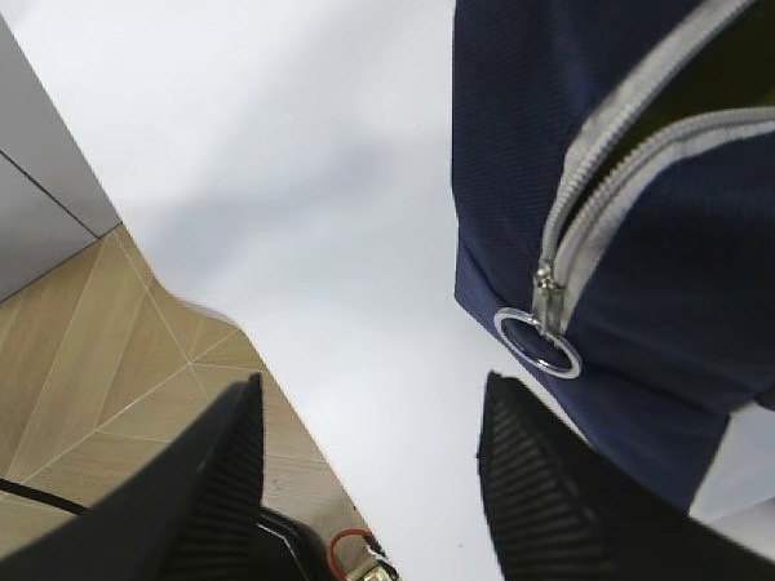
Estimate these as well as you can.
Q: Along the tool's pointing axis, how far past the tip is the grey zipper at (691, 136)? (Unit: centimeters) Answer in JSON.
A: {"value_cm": 1.6}
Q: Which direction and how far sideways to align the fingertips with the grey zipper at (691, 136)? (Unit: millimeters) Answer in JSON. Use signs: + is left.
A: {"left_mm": -59}
